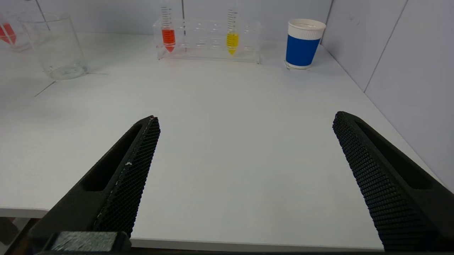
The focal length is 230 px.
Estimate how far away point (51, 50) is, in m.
0.40
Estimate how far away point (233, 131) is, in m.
0.34
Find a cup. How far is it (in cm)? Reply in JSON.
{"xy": [306, 29], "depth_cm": 45.4}
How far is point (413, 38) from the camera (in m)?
0.33
